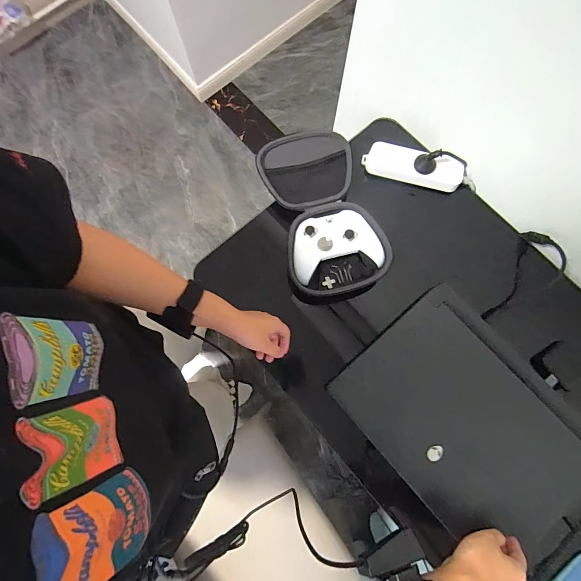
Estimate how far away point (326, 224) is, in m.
0.539
